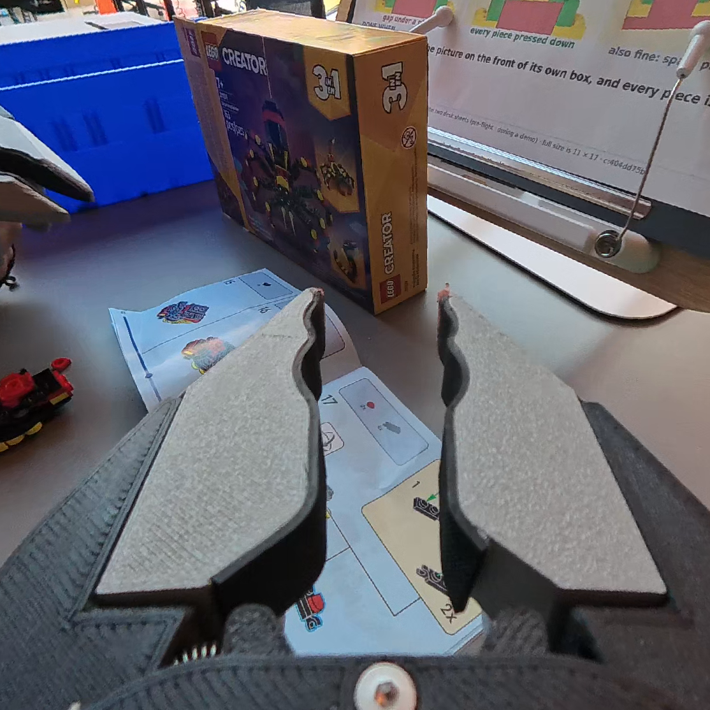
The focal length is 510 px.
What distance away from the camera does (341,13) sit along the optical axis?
1.176ft

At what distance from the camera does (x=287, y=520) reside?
73 mm

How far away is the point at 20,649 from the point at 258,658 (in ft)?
0.092

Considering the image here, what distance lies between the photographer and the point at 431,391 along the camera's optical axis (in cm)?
25.7

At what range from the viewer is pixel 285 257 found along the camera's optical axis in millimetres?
371

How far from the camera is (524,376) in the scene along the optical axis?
3.89 inches

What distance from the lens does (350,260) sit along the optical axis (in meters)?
0.299

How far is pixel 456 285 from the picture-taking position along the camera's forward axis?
325mm

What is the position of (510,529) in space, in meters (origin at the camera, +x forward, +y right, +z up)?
(0.070, 0.022, -0.024)

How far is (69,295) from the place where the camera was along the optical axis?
0.355 metres

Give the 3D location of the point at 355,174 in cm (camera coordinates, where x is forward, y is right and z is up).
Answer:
(25.4, 0.1, 9.0)

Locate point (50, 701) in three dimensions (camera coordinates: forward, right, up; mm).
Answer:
(55, -31, -35)

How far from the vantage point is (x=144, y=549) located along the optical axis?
70 millimetres
